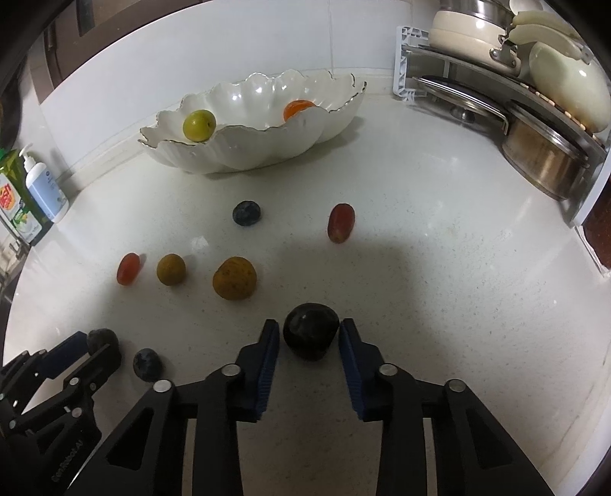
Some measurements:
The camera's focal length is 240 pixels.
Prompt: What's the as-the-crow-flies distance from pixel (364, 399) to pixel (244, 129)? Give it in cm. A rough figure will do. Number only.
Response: 18

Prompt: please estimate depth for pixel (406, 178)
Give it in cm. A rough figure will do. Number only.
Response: 21

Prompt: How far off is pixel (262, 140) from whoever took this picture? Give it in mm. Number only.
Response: 166

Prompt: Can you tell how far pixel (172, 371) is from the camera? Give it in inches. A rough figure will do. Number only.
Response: 5

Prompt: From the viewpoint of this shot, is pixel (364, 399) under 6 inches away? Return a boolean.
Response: True

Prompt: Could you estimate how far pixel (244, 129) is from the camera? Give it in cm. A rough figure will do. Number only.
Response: 15

